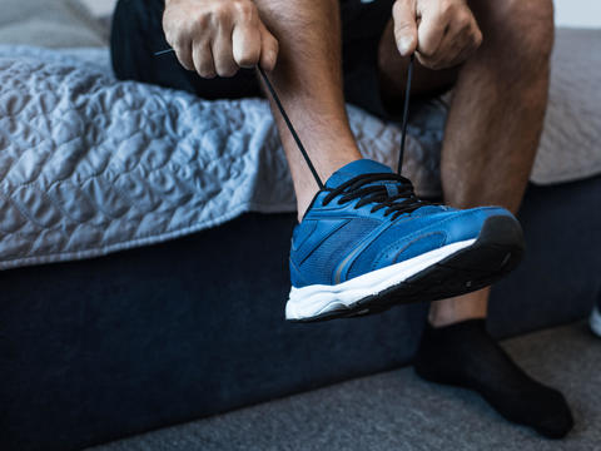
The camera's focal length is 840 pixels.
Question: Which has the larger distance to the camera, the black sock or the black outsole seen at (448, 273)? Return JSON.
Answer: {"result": "black sock"}

